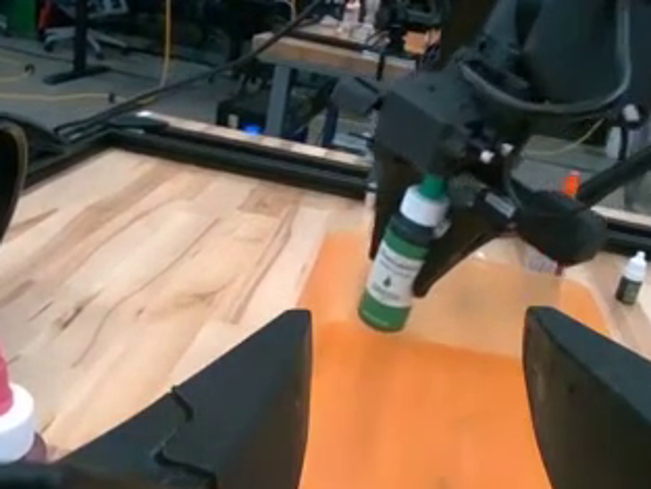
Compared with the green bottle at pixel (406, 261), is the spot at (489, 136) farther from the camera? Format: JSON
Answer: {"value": false}
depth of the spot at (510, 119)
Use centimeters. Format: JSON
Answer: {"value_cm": 33.6}
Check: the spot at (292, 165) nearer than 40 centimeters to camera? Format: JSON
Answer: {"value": false}
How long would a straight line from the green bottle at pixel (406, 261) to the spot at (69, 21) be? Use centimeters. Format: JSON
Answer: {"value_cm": 424.7}
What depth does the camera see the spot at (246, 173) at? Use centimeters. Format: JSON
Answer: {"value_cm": 78.6}
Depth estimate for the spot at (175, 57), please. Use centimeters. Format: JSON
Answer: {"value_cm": 421.5}
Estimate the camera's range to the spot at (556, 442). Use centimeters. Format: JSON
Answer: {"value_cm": 9.0}
